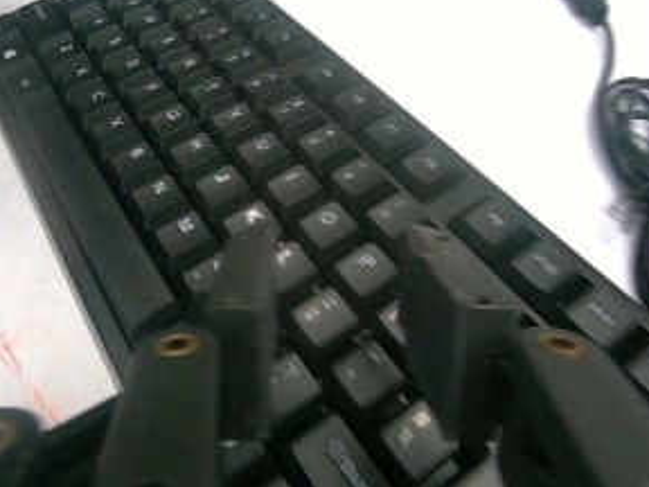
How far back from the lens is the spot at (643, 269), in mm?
About 166 mm.
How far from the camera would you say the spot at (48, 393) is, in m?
About 0.141 m.
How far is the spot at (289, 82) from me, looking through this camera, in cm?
About 18.6 cm.
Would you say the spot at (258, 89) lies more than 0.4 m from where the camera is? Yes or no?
No.
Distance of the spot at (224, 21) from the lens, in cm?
About 21.1 cm.
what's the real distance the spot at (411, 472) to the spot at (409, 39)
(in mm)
About 196 mm.
